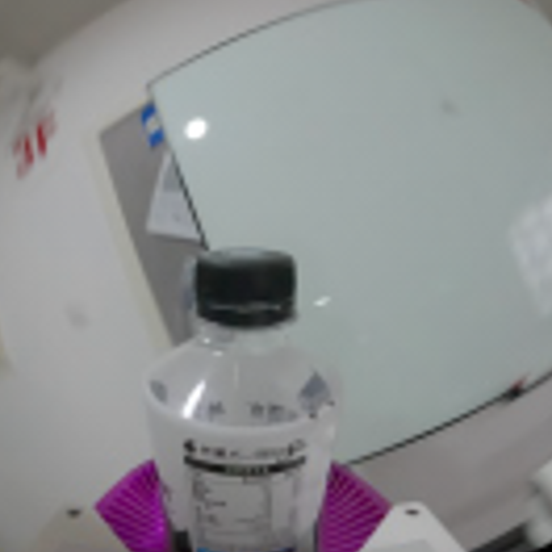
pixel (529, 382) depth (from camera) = 0.468 m.
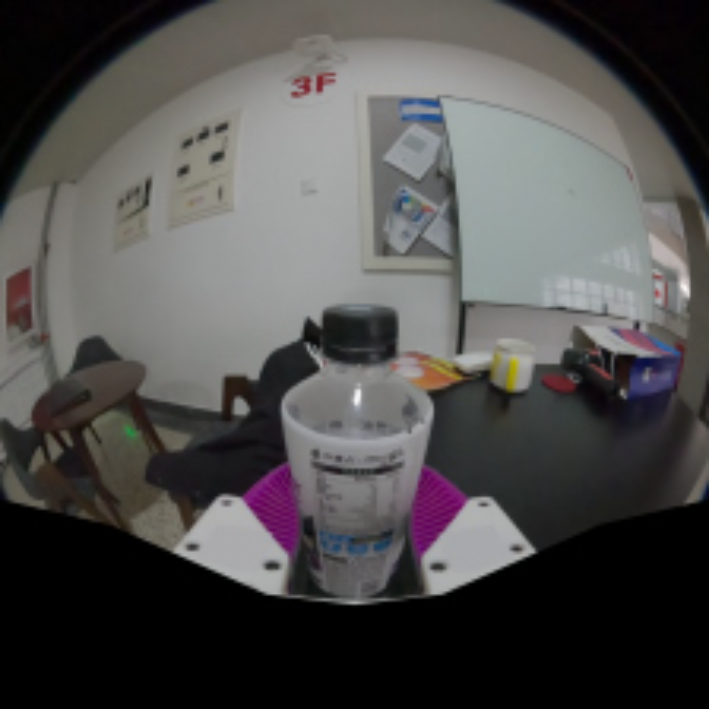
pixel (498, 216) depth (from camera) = 0.776 m.
